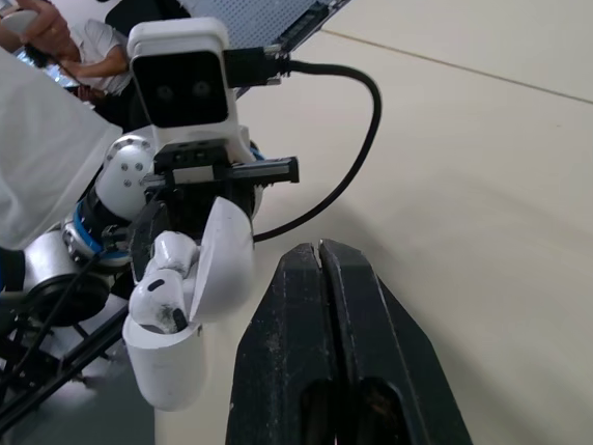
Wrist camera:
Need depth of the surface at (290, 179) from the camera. I'd say 19.2 cm.
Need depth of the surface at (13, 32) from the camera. I'd say 86.1 cm.
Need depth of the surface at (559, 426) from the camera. I'd say 17.9 cm.
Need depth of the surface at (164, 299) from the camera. I'd say 10.6 cm.
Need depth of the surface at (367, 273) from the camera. I'd say 7.6 cm.
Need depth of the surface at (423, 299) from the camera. I'd say 25.5 cm.
